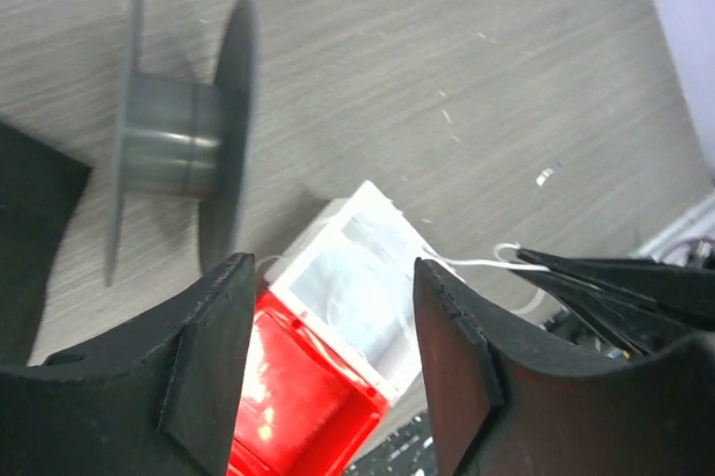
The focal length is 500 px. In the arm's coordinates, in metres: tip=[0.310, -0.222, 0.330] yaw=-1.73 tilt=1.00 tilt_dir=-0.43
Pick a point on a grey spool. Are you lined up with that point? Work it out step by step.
Grey spool: pixel (182, 119)
Spot straight below the gripper: (195, 244)
Gap right in the picture ~ -0.028 m
Gap up in the picture ~ 0.078 m
Picture right, in the arm's axes = (cos(yaw), sin(yaw)) = (cos(-1.73), sin(-1.73)) = (-0.159, -0.987)
Picture up, in the arm's axes = (-sin(yaw), cos(yaw)) = (0.987, -0.159)
Move = gap right * picture right + gap up * picture up = -0.028 * (-0.159, -0.987) + 0.078 * (0.987, -0.159) = (0.081, 0.015) m
Goal = tip + move = (0.310, -0.222) + (0.081, 0.015) = (0.391, -0.207) m
Distance to move = sqrt(0.081**2 + 0.015**2) = 0.082 m
Lined up (within 0.02 m)? 0.082 >= 0.02, so no
